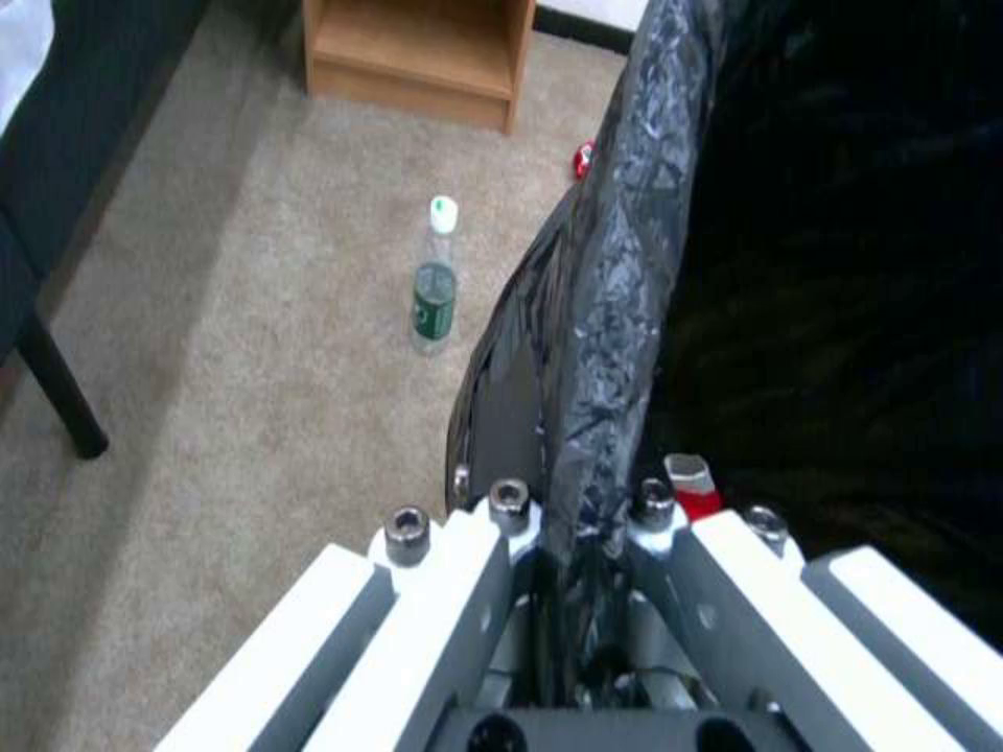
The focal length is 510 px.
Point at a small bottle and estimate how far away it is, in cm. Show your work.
Position in the image: (434, 278)
Edge pixels: (415, 273), (455, 276)
Size in the image = sqrt((455 - 415)**2 + (276 - 273)**2) = 40 px
Physical size ~ 5.1 cm
Distance from the camera = focal length * physical size / size in the image = 510 * 5.1 / 40 = 65.0 cm
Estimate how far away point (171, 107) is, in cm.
83.0
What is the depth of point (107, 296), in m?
0.635
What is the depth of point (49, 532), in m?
0.497
